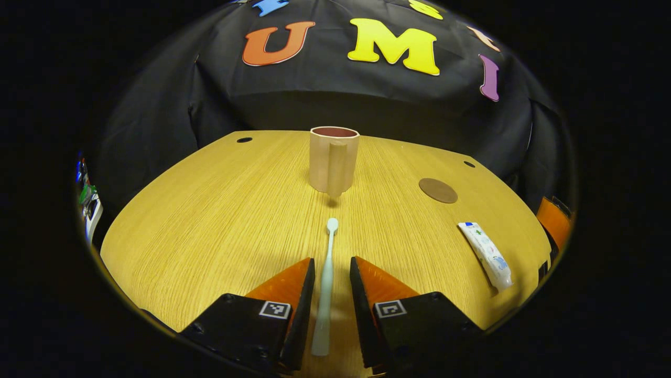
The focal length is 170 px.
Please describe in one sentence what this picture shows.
A gripper with black and orange fingers is positioned over a wooden table holding a toothbrush, a beige mug, a brown disc and a white tube, with colourful letters on a dark cloth behind.
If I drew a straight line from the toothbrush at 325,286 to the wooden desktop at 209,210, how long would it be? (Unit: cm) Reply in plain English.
That's roughly 19.3 cm.
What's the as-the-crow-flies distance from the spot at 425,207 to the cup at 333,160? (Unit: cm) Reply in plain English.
Just about 17.0 cm.
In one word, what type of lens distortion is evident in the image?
Fisheye
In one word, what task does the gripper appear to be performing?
Grasping
